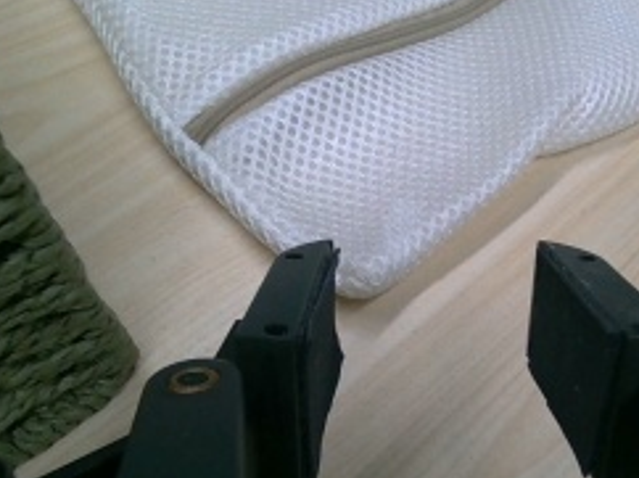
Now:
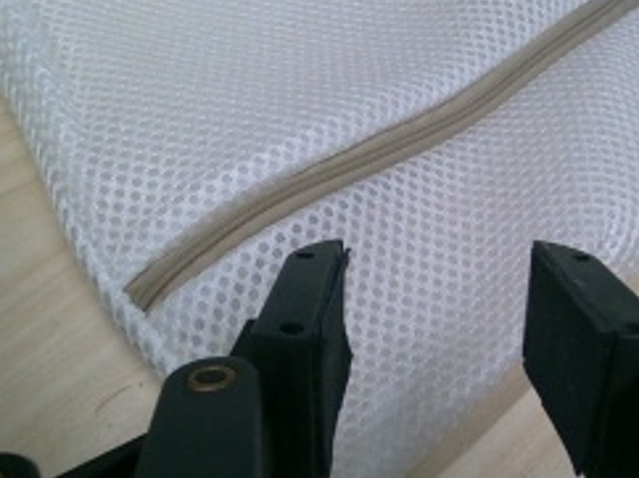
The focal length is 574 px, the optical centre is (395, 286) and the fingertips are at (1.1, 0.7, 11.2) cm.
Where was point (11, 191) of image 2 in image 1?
[79, 66]
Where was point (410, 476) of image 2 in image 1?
[425, 269]
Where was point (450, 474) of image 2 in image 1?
[458, 272]
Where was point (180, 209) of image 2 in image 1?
[229, 67]
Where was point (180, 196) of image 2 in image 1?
[229, 57]
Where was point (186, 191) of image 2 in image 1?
[233, 53]
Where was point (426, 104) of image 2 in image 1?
[431, 3]
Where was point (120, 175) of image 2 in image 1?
[177, 41]
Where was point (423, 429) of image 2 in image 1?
[437, 224]
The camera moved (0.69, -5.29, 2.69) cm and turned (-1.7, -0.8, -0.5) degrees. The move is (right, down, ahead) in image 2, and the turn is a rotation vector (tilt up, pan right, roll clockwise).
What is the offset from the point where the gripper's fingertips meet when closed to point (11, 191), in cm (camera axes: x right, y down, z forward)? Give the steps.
Match in image 1: (79, 66)
Lens distortion: small
Without the rotation = (79, 66) rotated by (1.7, 0.8, 0.5) degrees = (88, 45)
Parallax in y = 45 - 191 = -146 px
Pixels from centre = 45 - 286 = -241 px
Depth = (focal length * move down - pixels from centre * move ahead) / parallax = (574 * (-5.29) - (-241) * 2.69) / (-146) = (-3036.46 - (-648.29)) / (-146) = -2388.17 / (-146) = 16.4 cm
Right of the camera ~ -11.1 cm
Down from the camera ~ -2.8 cm
Offset = (right, down, depth) - fingertips = (-11.1, -2.8, 16.4) - (1.1, 0.7, 11.2) = (-12.2, -3.5, 5.2) cm
Between the fingers? no
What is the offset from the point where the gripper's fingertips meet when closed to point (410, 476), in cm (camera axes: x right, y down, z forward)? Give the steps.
Match in image 1: (425, 269)
Lens distortion: small
Without the rotation = (425, 269) rotated by (1.7, 0.8, 0.5) degrees = (433, 252)
Parallax in y = 252 - 476 = -224 px
Pixels from centre = 252 - 286 = -34 px
Depth = (focal length * move down - pixels from centre * move ahead) / parallax = (574 * (-5.29) - (-34) * 2.69) / (-224) = (-3036.46 - (-91.46)) / (-224) = -2945 / (-224) = 13.1 cm
Right of the camera = (x - centre x) * depth / focal length = (410 - 395) * 13.1 / 574 = 0.3 cm
Down from the camera = (y - centre y) * depth / focal length = (476 - 286) * 13.1 / 574 = 4.3 cm
Offset = (right, down, depth) - fingertips = (0.3, 4.3, 13.1) - (1.1, 0.7, 11.2) = (-0.8, 3.6, 1.9) cm
Between the fingers? no
